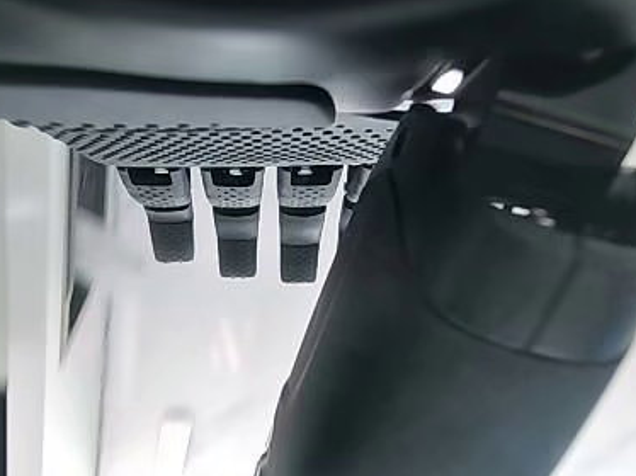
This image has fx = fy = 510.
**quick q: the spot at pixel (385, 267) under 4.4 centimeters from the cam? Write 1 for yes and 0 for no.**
0

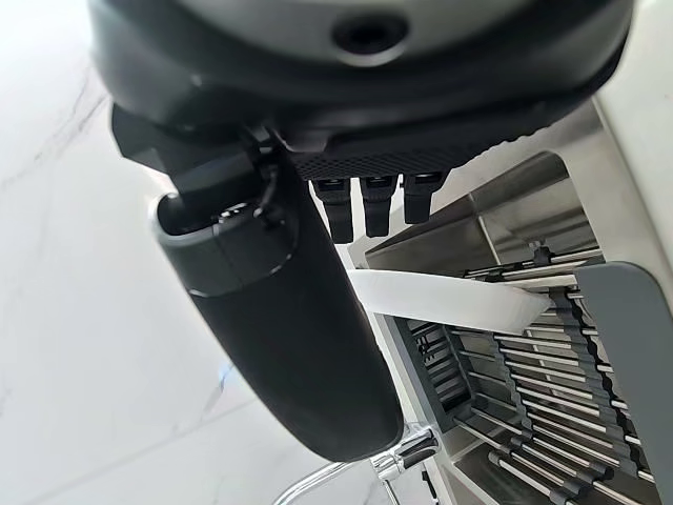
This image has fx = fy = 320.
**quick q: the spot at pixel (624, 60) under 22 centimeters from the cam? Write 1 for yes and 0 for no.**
1

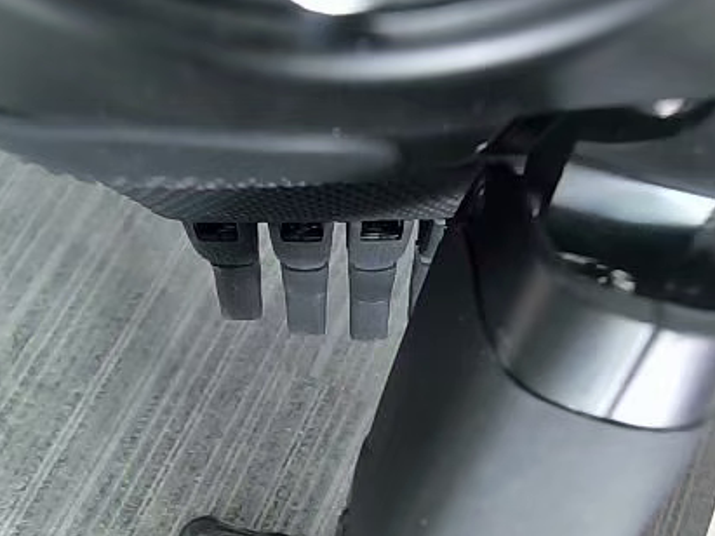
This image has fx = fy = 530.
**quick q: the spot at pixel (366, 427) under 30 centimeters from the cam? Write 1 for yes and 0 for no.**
0

